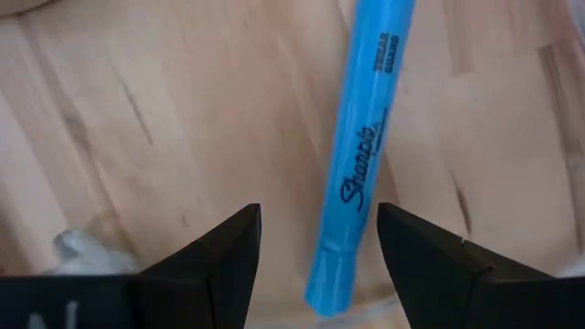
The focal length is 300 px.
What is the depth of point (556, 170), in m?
0.109
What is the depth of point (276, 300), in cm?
12.9
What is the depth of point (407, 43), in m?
0.106
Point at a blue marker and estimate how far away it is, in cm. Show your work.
Location: (358, 164)
Opposite edges: (332, 150), (379, 160)
Size in pixels = √((379 - 332)² + (160 - 150)²) = 48 px
True size ≈ 1.6 cm
Distance = focal length · true size / size in pixels = 300 · 1.6 / 48 = 10.0 cm
